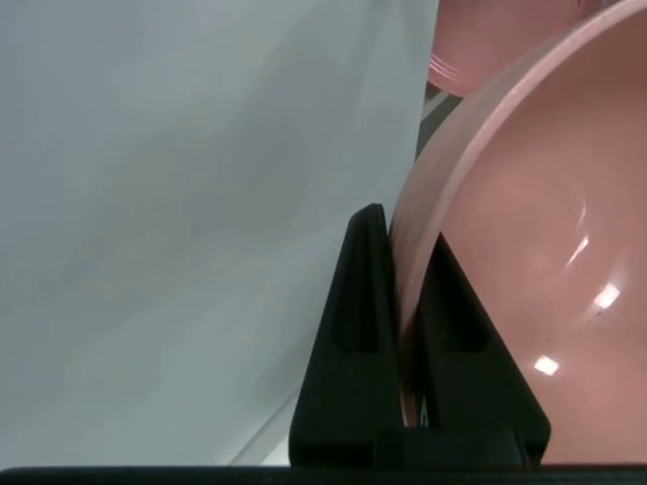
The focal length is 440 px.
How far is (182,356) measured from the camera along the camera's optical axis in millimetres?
254

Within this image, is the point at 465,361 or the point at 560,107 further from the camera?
the point at 560,107

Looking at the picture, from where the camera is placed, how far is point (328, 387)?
0.070m

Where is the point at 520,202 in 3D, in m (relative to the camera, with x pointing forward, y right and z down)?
(0.138, 0.064, -0.013)

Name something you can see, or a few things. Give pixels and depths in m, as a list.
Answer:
- bowl (605, 243): 0.148 m

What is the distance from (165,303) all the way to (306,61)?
0.410 ft

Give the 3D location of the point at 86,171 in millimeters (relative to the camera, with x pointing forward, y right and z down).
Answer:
(140, -70, -21)

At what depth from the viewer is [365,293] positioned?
91 millimetres

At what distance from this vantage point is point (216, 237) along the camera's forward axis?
0.686 ft

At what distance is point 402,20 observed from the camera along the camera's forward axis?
0.710 feet

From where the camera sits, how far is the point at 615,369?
14.9cm

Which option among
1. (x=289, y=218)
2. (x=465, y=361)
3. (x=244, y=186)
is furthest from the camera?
(x=289, y=218)

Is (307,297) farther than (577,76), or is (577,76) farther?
(307,297)

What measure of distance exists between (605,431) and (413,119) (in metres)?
0.217

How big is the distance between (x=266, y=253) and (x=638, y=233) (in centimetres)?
17.9

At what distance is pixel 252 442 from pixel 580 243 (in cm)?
42.0

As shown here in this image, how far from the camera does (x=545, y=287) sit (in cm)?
15.1

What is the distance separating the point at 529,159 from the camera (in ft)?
0.432
